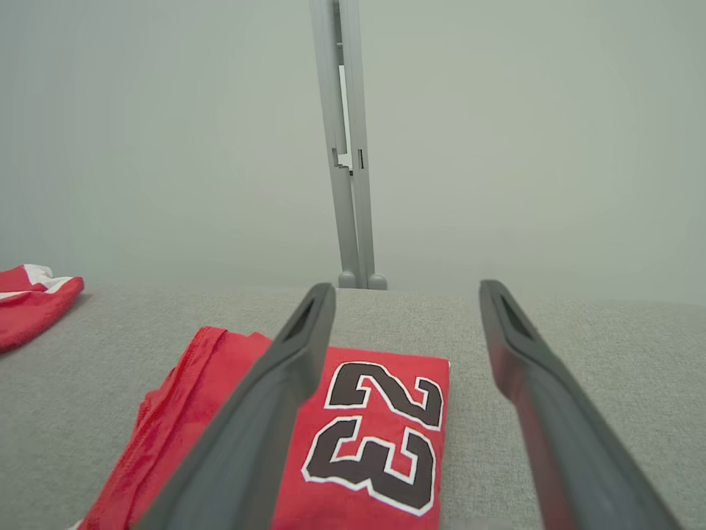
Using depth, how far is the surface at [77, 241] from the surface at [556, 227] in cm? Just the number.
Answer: 111.5
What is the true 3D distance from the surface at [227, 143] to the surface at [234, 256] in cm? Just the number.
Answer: 25.4
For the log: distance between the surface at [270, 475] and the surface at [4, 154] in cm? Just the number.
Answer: 118.6
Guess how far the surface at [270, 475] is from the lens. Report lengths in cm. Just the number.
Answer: 6.7
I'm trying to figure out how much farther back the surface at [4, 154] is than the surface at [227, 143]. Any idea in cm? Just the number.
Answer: 13.7
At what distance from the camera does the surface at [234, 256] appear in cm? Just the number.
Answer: 87.4
